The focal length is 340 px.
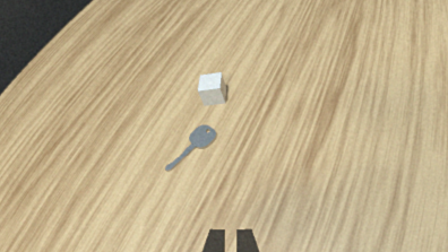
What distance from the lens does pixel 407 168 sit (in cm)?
22.1

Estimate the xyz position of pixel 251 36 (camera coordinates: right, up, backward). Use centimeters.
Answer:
(3.1, 9.8, -36.1)

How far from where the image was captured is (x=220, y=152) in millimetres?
274

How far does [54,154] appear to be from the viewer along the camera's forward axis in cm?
32.2

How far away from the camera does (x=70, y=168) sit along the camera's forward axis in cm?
30.4

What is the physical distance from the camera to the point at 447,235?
0.183m

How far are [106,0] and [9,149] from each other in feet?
1.025

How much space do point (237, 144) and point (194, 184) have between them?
4.9cm

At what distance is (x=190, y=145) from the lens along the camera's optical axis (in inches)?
11.13

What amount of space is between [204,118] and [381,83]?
0.164 meters

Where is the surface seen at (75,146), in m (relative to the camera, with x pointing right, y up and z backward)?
(-0.152, -0.021, -0.321)

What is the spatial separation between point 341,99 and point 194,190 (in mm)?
145

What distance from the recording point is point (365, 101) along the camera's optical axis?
269mm

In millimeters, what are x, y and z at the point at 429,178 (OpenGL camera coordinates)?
(149, -39, -212)

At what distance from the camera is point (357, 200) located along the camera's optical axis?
8.60 inches

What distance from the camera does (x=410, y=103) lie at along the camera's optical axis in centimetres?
25.5
